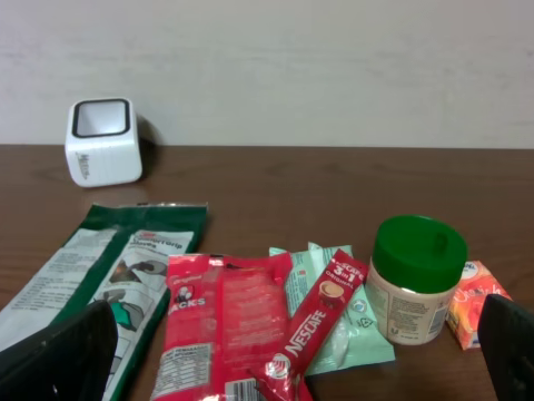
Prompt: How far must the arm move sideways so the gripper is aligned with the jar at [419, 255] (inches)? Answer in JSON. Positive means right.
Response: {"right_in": 3.5}

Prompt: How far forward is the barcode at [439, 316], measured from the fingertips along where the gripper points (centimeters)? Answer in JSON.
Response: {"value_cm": 13.7}

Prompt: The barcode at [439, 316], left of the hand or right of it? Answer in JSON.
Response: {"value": "right"}

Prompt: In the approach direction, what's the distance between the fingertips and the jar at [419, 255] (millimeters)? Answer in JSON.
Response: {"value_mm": 140}

